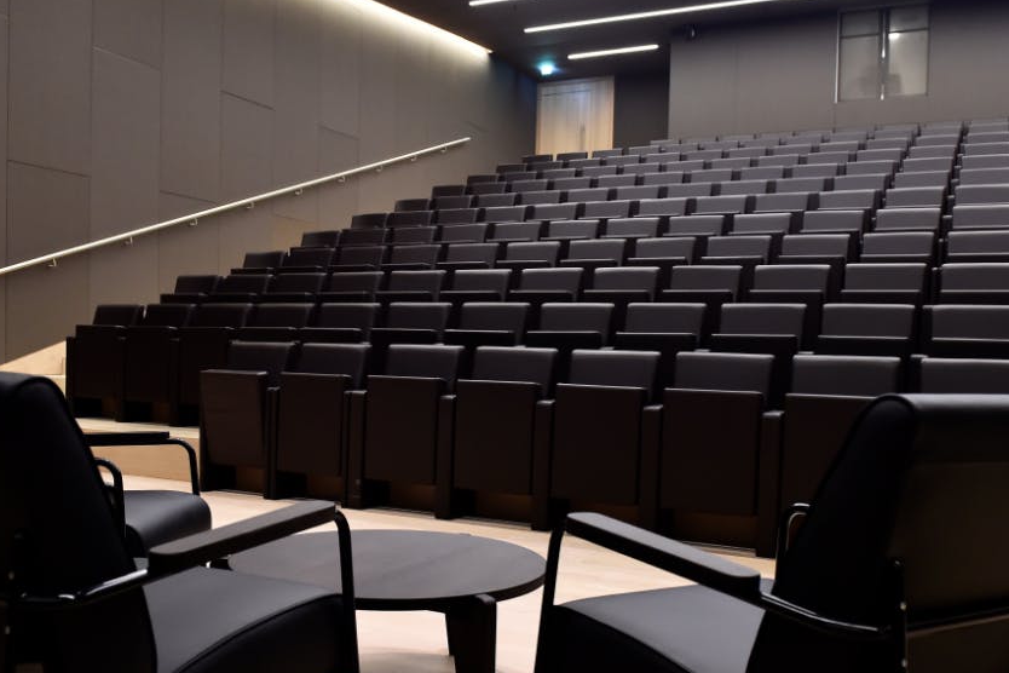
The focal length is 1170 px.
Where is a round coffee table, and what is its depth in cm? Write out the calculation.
Pixel: (420, 590)
Opposite edges: (234, 554), (493, 627)
Apparent size = sqrt((493 - 234)**2 + (627 - 554)**2) = 269 px
Actual size ~ 62.5 cm
Distance from the camera = focal length * actual size / apparent size = 1170 * 62.5 / 269 = 271.8 cm
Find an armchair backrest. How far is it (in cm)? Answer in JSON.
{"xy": [957, 506], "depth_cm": 174.8}
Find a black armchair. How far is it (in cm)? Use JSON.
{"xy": [128, 504], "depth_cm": 325.0}
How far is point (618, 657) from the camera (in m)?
2.140
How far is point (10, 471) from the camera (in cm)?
173.4
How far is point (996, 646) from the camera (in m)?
1.902
